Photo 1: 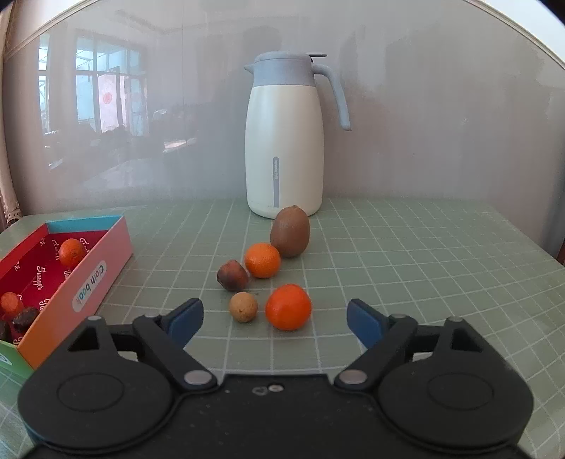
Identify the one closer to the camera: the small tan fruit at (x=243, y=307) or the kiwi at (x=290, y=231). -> It looks like the small tan fruit is nearer.
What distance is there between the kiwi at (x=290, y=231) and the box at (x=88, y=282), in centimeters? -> ~22.6 cm
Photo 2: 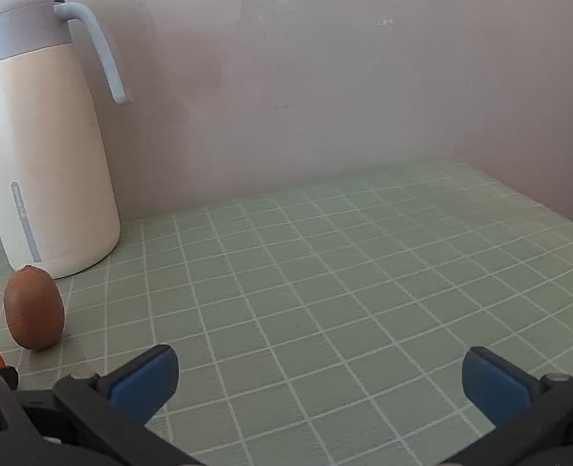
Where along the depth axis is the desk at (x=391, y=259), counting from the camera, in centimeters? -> Somewhere near 36.2 cm.
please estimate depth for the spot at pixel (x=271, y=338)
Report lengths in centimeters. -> The spot at pixel (x=271, y=338) sits about 28.5 cm away.
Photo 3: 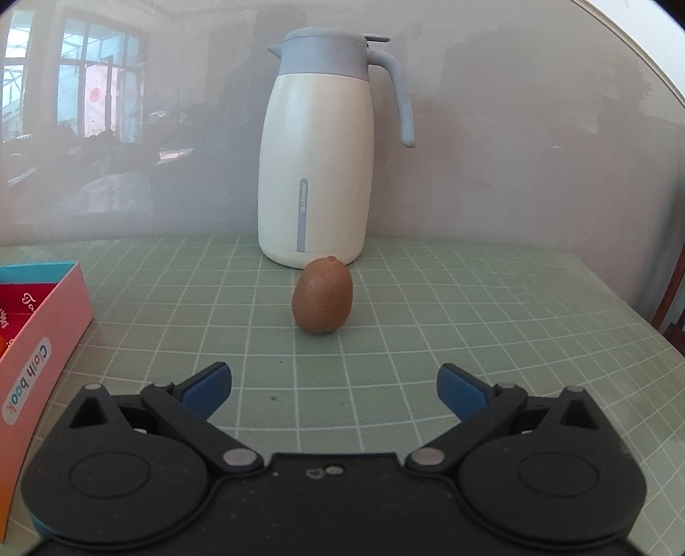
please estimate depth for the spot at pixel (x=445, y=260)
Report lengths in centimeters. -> Roughly 39.7 cm from the viewpoint.
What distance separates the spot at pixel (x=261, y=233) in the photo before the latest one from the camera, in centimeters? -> That's 42.5 cm.
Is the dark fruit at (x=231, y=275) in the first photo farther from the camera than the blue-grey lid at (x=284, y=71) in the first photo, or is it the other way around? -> The farther one is the blue-grey lid.
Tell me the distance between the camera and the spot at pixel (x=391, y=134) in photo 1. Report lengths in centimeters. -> Looks like 46.2 cm.
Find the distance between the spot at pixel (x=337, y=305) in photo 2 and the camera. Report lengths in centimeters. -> 31.0 cm, roughly.
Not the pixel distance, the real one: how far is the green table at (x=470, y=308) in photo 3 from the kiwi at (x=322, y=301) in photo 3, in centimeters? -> That's roughly 16.9 cm.
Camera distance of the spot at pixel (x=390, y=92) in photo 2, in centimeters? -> The spot at pixel (x=390, y=92) in photo 2 sits about 54.6 cm away.
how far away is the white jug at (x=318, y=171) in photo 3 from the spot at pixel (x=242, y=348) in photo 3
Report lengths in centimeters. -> Somewhere around 17.9 cm.
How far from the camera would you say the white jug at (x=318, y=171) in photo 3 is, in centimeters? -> Roughly 29.4 cm.
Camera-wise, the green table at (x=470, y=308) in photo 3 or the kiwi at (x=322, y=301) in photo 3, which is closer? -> The kiwi, I think.
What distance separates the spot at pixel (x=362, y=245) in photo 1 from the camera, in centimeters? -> It's about 34.1 cm away.
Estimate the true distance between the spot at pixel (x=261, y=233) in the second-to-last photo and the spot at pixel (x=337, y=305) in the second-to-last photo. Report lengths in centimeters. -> It's about 14.0 cm.
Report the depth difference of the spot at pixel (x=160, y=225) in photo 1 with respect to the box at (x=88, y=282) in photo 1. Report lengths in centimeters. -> Looks like 19.3 cm.
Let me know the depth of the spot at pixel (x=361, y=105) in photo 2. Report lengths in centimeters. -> Estimated at 54.1 cm.
